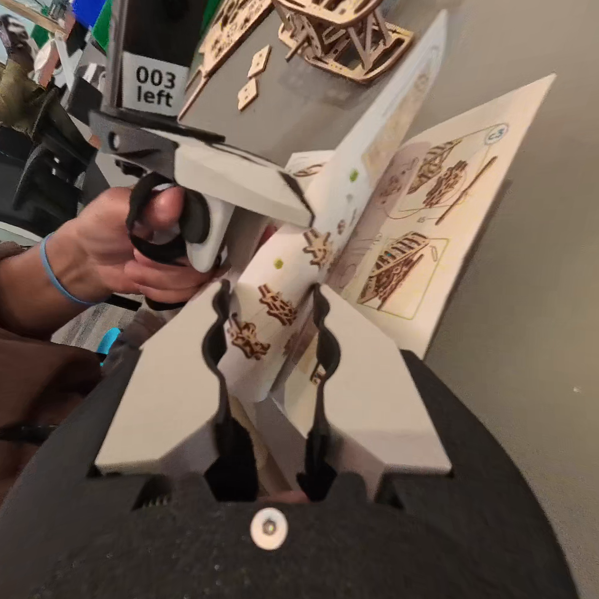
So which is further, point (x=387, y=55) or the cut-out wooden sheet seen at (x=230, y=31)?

The cut-out wooden sheet seen at (x=230, y=31).

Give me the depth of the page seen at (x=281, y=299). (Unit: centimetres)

14 centimetres.

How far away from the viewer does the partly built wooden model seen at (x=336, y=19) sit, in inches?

8 inches.

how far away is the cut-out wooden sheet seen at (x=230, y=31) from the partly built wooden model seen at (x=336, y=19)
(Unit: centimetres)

29 centimetres.

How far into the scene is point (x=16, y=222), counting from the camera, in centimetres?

105 centimetres.

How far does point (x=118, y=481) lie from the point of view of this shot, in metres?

0.06 metres.

